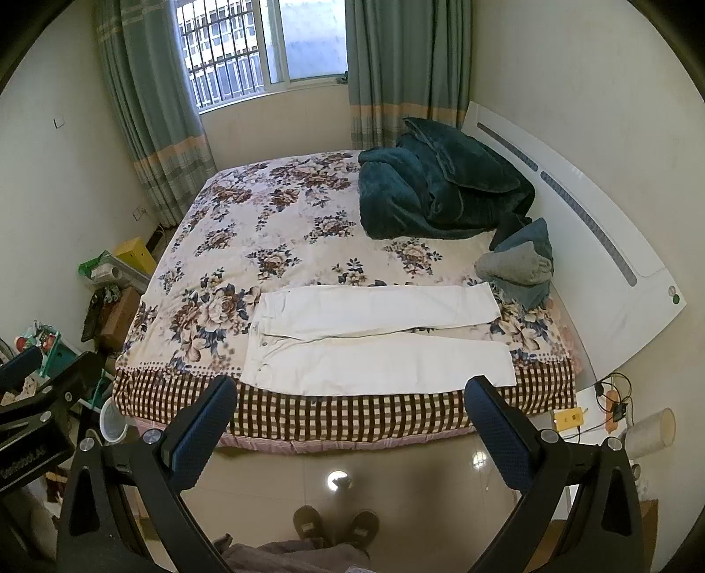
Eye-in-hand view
1. Identify whichever of point (223, 194) and point (199, 253) lies farther from the camera.
point (223, 194)
2. Let me check the distance from point (243, 271) to point (312, 263). Roughly is fine. Say it as you would aloud.
thirty centimetres
3. I want to know how far point (193, 256) is from the camera. Roughly is fine. Say it as you would aloud.
one hundred twenty centimetres
4. Report the point-to-point distance between point (193, 256) and point (444, 444). Roughly is fine. Say it as you would aloud.
one hundred fifty-four centimetres
5. Could you estimate how far point (444, 444) is from the camera? Roughly is fine. Say it as you would aloud.
one hundred eleven centimetres
6. For this image, determine the depth of point (243, 271). Roughly is fine. Say it as you would aloud.
one hundred nine centimetres
7. What's the depth to point (312, 263)? Roughly is fine. Say it as you would aloud.
one hundred nine centimetres
8. Camera distance of point (444, 520)? Roughly is fine. Say it as you would aloud.
eighty-seven centimetres
